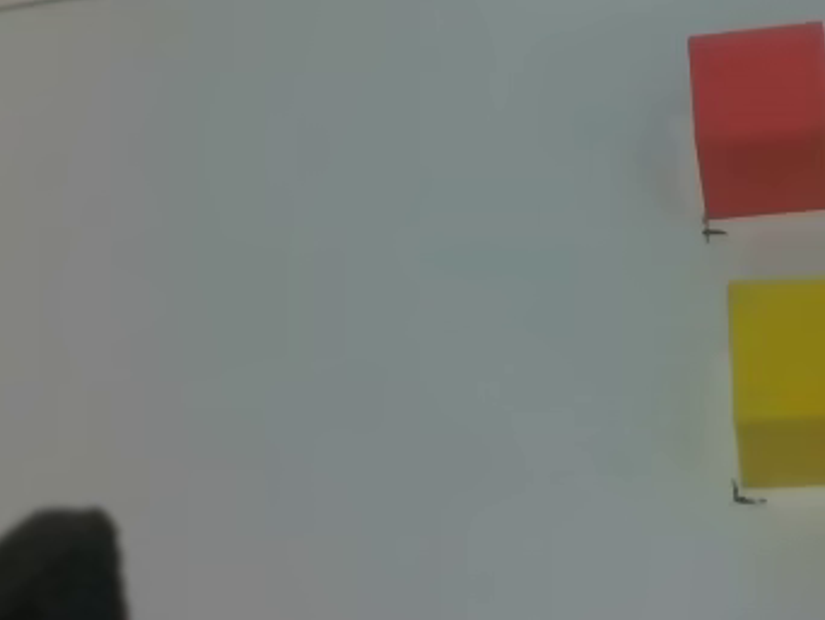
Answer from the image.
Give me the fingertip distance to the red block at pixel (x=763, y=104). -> 30.0 centimetres.
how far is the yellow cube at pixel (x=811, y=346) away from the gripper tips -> 24.8 centimetres.
